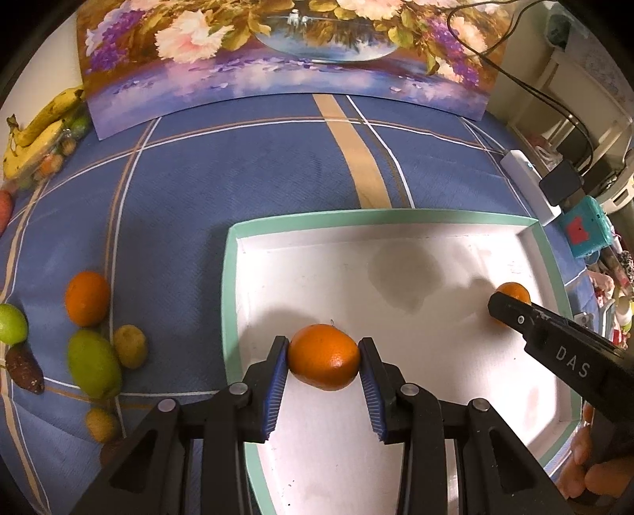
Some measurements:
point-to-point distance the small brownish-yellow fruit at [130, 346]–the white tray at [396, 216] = 7 inches
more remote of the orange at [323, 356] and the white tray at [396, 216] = the white tray
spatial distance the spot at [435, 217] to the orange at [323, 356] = 5 inches
